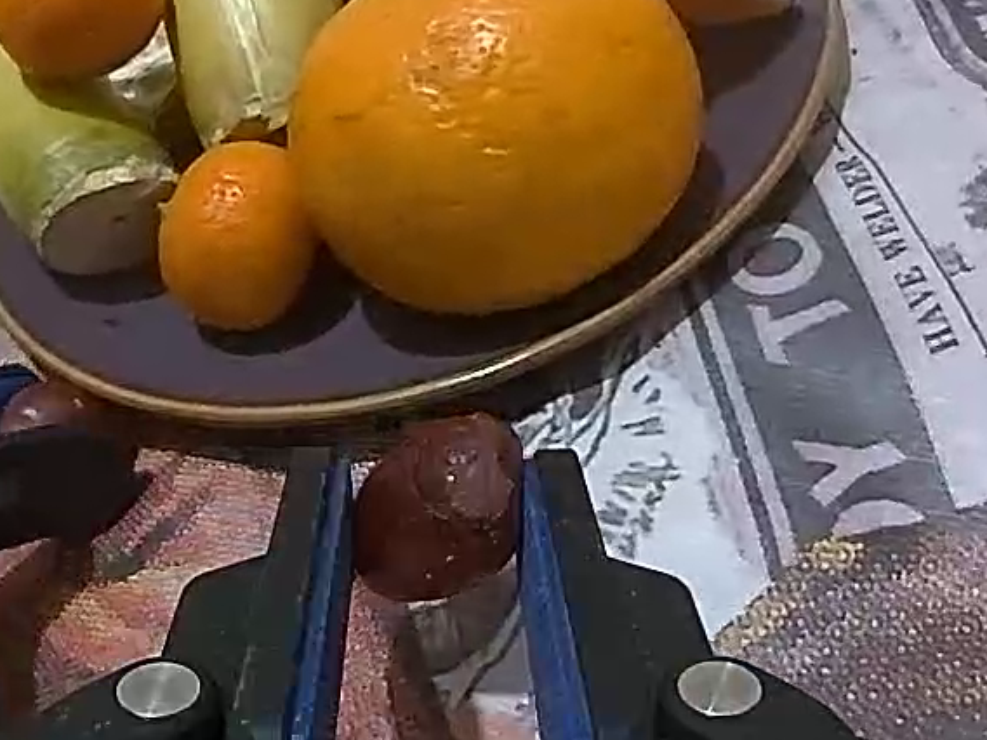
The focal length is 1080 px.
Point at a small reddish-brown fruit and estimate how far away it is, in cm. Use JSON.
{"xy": [443, 511], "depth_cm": 11.6}
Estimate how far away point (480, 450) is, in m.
0.122
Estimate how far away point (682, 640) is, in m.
0.087
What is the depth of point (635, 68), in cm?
15.1
